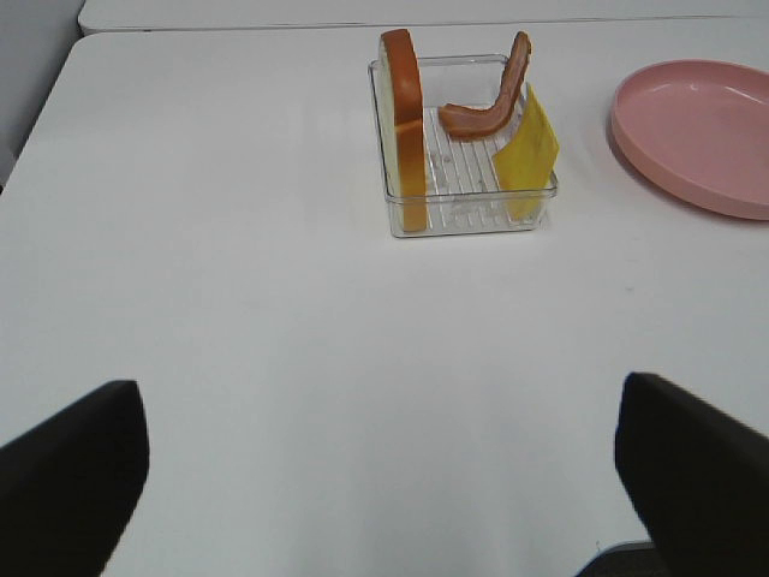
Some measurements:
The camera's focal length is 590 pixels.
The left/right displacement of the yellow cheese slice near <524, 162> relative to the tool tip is 12.5 cm to the right.
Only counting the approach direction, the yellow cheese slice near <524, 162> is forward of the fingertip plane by 39.1 cm.
